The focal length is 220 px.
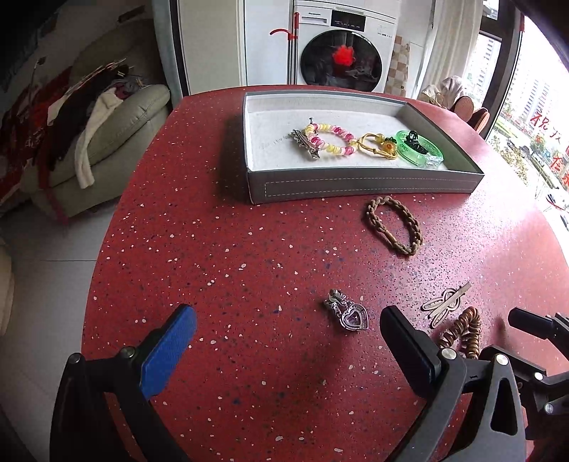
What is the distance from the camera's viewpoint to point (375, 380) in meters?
0.108

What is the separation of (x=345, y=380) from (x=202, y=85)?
3.740 ft

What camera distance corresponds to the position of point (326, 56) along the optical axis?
0.880m

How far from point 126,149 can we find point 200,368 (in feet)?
2.998

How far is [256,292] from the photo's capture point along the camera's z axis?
14.2 centimetres

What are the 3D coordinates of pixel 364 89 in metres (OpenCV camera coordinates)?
(0.478, -0.945, 1.050)

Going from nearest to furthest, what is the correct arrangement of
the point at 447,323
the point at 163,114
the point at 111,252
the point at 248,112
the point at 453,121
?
the point at 447,323 → the point at 111,252 → the point at 248,112 → the point at 453,121 → the point at 163,114

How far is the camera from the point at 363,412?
0.318 ft

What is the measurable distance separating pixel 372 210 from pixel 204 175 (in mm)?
169

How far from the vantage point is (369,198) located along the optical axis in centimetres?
19.3

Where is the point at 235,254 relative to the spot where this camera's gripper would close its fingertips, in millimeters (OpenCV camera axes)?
(-37, -26, 27)

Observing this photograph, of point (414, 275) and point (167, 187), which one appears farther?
point (167, 187)

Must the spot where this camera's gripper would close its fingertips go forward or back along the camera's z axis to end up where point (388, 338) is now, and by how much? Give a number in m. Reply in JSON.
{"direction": "back", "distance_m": 0.034}

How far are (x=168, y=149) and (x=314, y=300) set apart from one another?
26.6 cm

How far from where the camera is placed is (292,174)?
0.160 metres

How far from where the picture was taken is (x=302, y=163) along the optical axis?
212mm

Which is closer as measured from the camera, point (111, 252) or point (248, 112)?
point (111, 252)

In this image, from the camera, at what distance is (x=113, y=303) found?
0.429 feet

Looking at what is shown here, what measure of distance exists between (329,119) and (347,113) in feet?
0.165

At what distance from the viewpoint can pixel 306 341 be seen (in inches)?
4.90

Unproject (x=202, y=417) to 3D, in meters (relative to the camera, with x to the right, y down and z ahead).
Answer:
(-0.051, 0.106, 0.095)

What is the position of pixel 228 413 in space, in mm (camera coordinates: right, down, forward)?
(-35, 101, 98)

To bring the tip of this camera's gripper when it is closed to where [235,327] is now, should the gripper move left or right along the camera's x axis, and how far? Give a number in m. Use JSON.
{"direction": "left", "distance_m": 0.032}

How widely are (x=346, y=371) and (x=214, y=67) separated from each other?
3.631 ft

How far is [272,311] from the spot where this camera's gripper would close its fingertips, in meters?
0.013

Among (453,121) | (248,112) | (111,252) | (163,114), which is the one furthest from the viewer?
(163,114)

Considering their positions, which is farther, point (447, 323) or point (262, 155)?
point (262, 155)
